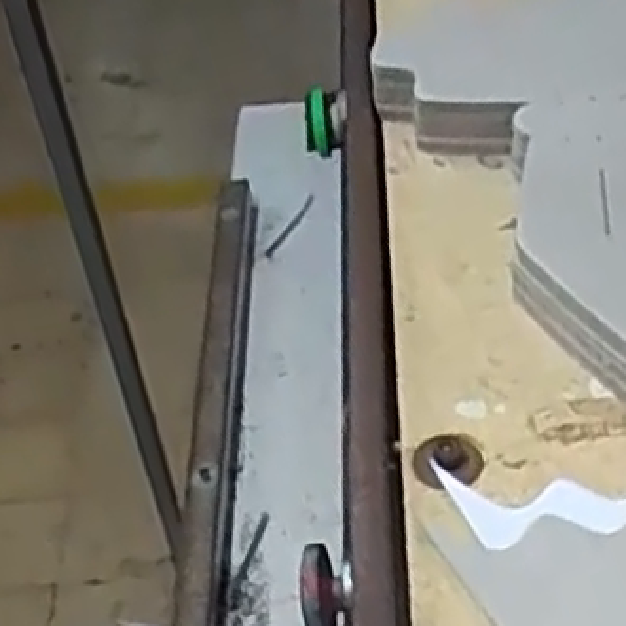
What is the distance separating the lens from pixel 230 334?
3.036 ft

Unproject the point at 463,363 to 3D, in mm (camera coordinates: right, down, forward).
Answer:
(55, 18, 419)

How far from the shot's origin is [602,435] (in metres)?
0.386

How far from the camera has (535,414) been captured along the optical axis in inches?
15.53

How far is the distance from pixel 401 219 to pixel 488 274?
6.5 cm

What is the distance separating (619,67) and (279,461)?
1.434ft

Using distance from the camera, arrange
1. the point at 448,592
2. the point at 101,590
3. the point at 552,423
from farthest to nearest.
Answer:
1. the point at 101,590
2. the point at 552,423
3. the point at 448,592

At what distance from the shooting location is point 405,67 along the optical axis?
524 millimetres

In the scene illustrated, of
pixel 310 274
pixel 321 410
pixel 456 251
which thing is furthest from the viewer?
pixel 310 274

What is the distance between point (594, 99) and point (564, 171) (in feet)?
0.168

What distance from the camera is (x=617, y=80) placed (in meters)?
0.495

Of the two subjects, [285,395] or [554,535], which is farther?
[285,395]

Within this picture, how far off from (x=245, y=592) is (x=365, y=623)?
0.448 m

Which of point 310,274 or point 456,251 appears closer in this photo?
point 456,251

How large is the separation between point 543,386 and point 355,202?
116 mm

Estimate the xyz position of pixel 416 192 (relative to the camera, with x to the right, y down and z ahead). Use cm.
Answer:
(4.6, -5.3, 51.6)

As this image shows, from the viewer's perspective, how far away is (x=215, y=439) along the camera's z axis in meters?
0.848

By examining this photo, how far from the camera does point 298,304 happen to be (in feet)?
3.159

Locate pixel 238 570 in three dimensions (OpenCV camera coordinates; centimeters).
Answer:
(-5.1, 17.4, 78.1)

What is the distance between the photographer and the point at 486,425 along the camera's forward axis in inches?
15.52

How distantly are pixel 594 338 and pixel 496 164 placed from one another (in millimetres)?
139

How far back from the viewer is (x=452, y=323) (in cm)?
44.2

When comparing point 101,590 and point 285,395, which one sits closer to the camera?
point 285,395
